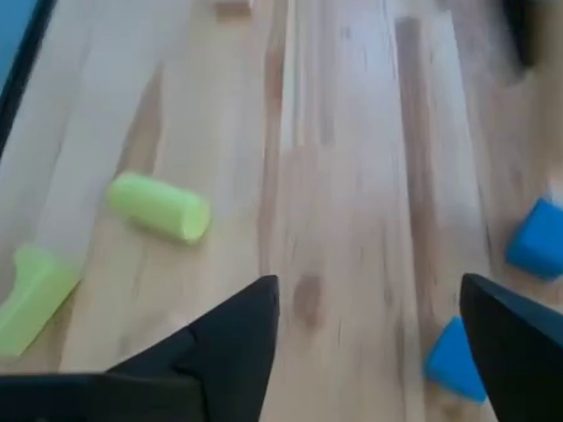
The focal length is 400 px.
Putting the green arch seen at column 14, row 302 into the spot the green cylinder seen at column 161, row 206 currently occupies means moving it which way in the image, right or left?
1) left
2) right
2
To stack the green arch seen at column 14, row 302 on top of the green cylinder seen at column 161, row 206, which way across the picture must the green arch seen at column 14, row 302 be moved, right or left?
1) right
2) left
1
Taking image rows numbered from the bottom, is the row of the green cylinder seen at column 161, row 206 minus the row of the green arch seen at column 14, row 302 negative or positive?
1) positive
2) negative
1
